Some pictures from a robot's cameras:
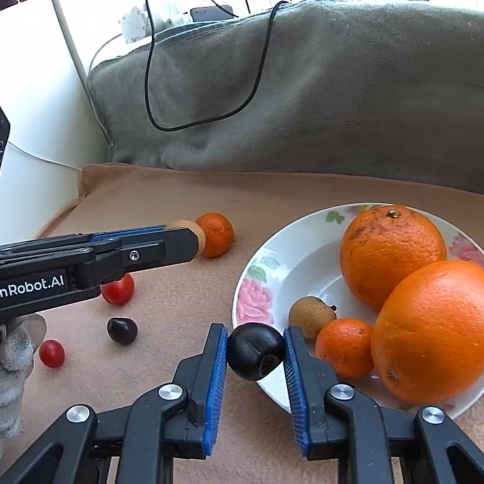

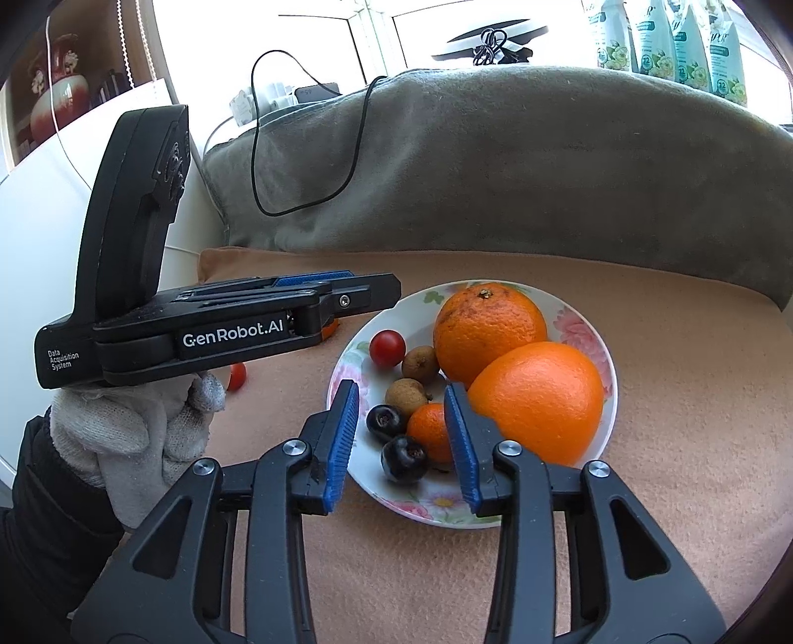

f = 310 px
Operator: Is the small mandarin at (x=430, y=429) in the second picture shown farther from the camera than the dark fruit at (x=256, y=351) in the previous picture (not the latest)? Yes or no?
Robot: yes
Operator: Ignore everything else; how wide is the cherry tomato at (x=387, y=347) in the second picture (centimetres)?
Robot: 2.5
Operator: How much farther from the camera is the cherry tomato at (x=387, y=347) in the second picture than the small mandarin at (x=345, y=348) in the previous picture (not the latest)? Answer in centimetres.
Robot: 5.2
